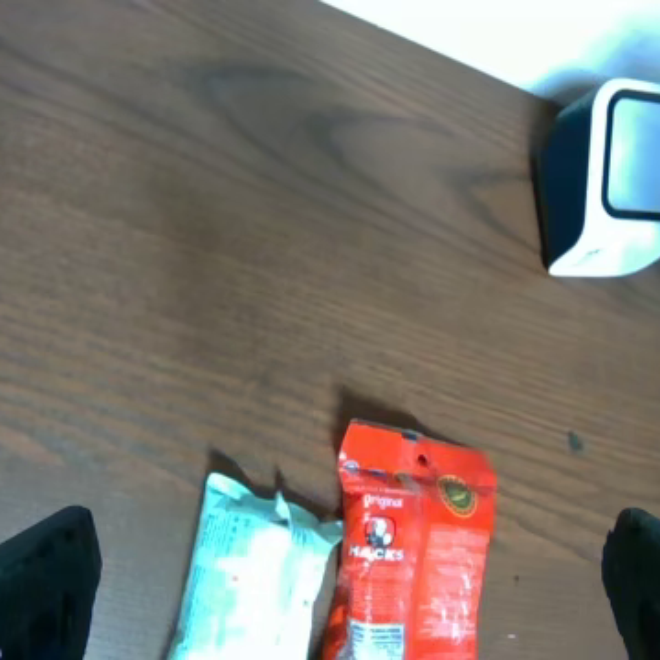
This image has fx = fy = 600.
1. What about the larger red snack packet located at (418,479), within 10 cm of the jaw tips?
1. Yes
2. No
2
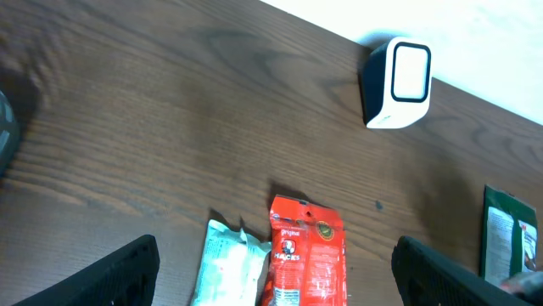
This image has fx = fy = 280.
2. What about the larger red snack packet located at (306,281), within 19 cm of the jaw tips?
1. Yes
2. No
2
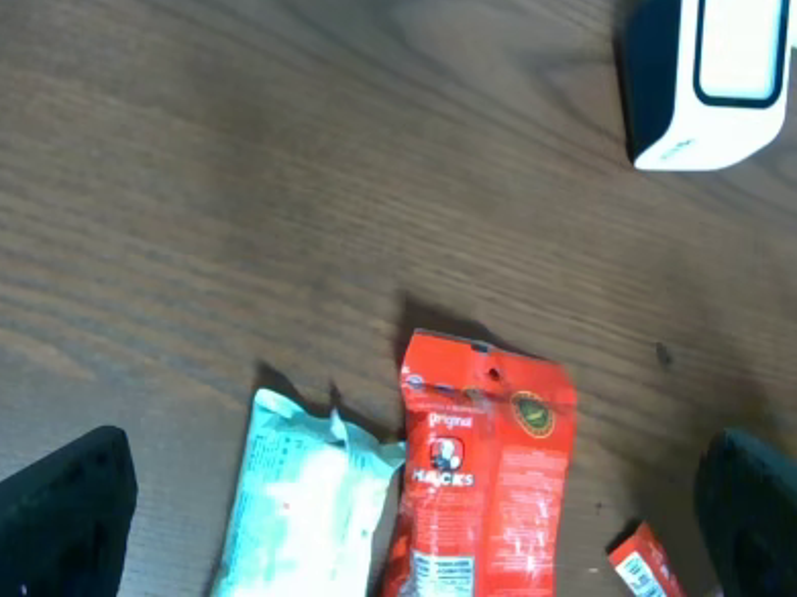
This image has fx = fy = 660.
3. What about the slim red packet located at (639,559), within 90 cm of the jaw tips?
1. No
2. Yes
2
